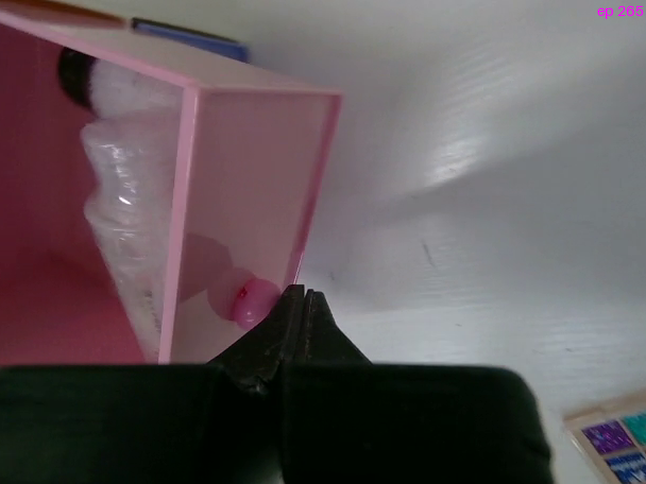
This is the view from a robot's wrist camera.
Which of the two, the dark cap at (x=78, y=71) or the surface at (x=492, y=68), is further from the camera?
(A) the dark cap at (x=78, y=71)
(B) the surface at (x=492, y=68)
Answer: B
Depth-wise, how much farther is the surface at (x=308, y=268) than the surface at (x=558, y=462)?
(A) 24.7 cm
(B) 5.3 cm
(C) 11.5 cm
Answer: A
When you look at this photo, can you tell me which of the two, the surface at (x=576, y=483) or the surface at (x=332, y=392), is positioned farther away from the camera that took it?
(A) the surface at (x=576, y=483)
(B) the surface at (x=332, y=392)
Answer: A
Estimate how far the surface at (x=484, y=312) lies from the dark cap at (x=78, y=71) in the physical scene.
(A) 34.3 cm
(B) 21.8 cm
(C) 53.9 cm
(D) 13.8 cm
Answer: B
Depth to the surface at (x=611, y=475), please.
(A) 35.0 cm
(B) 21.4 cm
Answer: B
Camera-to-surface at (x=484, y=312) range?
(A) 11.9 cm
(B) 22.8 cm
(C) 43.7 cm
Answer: B
